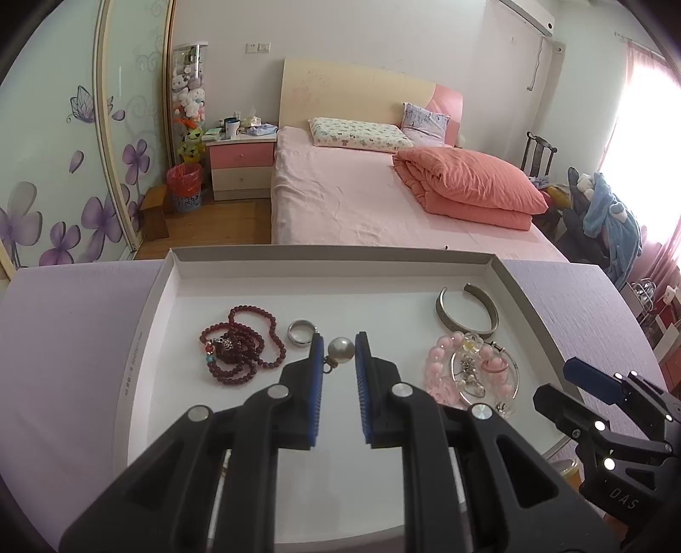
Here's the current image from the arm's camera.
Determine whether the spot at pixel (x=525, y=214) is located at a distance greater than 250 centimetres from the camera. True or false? false
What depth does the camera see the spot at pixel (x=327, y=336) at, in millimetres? 191 millimetres
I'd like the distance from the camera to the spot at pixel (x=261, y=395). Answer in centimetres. 7.5 centimetres
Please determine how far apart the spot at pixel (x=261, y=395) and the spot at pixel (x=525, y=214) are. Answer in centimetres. 138.9 centimetres
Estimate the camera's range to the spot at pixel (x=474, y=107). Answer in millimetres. 1777 millimetres
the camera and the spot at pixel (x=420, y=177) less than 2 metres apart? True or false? true
